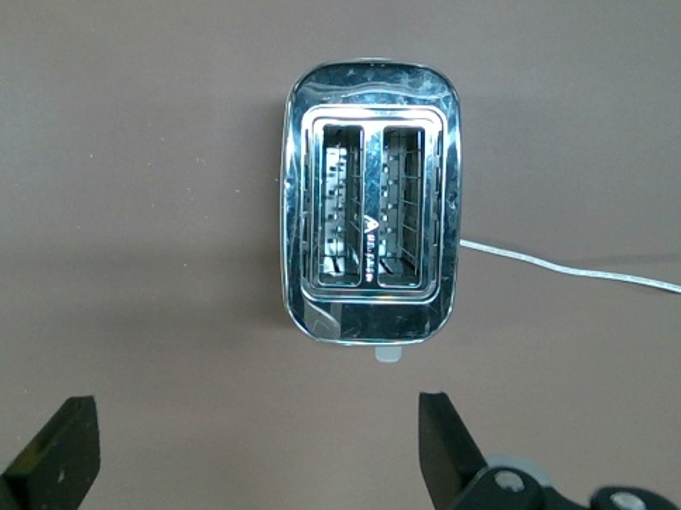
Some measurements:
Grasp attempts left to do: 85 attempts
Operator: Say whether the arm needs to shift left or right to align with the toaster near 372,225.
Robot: right
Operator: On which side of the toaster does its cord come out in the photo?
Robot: The cord comes out on the right side of the toaster.
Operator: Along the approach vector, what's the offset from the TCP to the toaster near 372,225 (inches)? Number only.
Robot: 11.9
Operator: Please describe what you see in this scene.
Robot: A shiny metal toaster with two long slots is seen from above on a plain grey-brown surface, with a pale cord running off to the right. Two dark gripper fingers show at the bottom of the photo.
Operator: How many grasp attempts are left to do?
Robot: There are 85 attempts left to do.
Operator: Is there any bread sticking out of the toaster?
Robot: No, there is no bread sticking out of the toaster.
